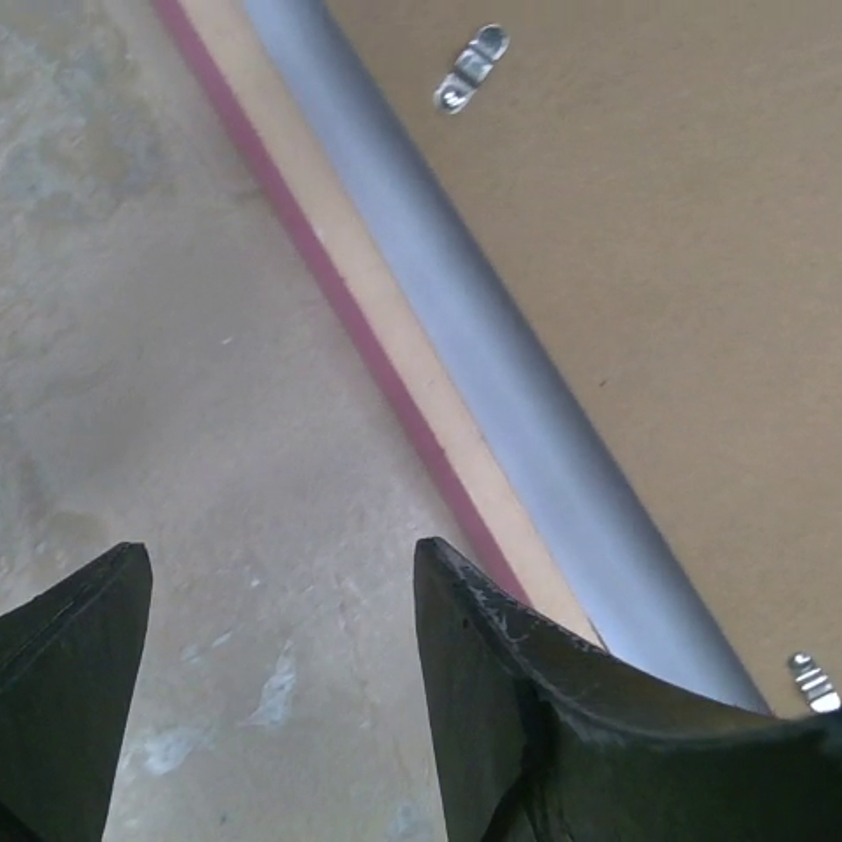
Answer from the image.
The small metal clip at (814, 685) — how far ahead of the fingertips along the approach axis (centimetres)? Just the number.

3

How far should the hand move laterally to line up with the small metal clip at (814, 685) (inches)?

right by 7

